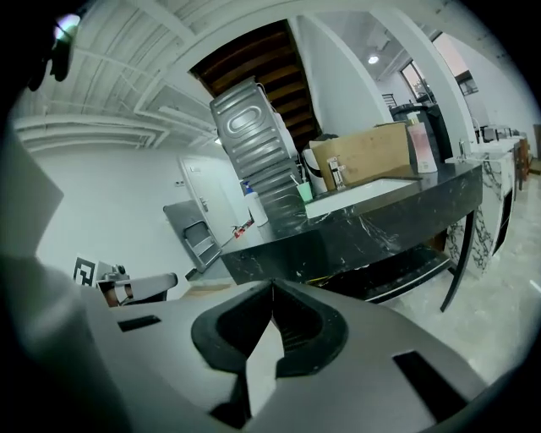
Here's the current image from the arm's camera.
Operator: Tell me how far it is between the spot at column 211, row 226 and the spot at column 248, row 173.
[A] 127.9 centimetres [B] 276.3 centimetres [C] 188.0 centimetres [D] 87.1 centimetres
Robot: C
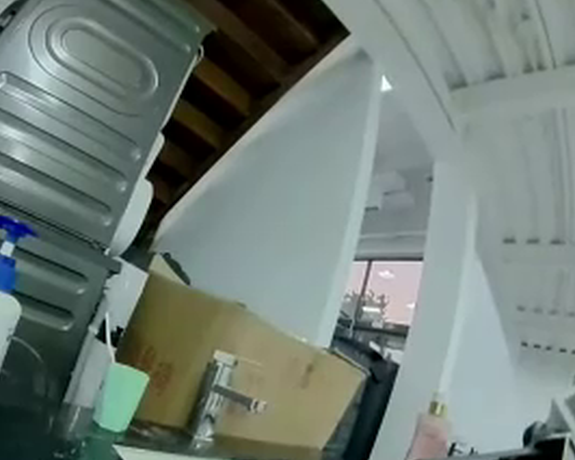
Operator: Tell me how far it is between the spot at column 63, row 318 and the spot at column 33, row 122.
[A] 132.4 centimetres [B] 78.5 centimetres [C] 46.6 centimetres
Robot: C
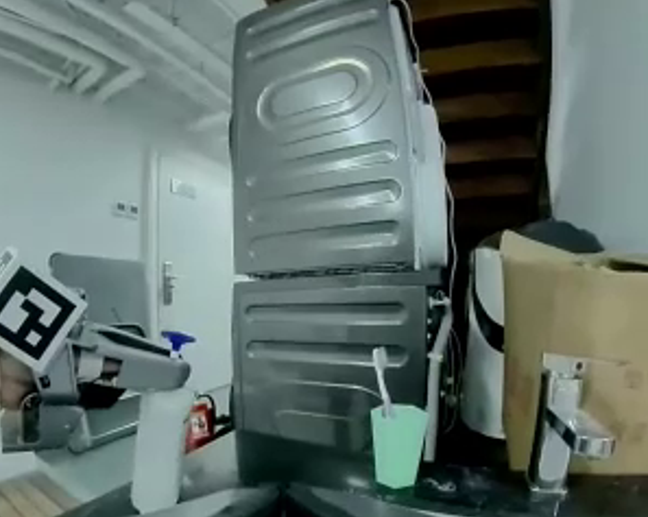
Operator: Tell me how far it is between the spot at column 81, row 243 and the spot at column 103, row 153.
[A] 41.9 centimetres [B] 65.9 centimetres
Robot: B
